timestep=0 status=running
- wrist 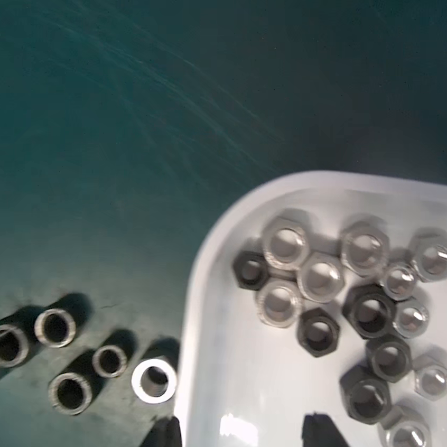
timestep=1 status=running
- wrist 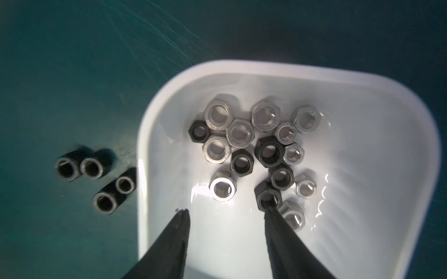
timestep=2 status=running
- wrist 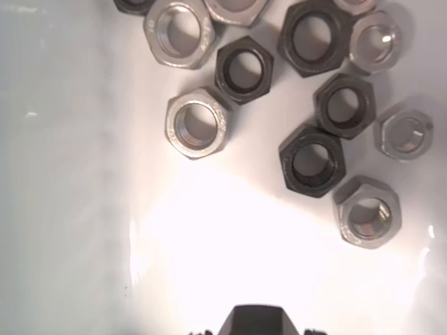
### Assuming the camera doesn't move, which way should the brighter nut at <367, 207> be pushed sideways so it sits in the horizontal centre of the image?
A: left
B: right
A

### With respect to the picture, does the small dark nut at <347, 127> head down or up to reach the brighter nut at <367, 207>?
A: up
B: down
B

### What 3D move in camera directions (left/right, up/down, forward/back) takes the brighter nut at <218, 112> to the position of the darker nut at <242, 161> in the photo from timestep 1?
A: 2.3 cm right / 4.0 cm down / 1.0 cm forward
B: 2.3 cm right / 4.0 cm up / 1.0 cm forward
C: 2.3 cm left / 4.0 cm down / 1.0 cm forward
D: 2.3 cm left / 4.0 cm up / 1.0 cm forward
A

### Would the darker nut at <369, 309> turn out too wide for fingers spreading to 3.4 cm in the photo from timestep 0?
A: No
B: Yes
A

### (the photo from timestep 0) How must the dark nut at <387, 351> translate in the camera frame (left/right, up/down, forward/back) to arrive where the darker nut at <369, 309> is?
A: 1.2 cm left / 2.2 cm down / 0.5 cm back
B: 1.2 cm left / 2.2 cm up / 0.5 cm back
B

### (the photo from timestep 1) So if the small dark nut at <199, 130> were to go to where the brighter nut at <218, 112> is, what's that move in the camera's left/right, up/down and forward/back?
1.7 cm right / 1.4 cm up / 0.6 cm back

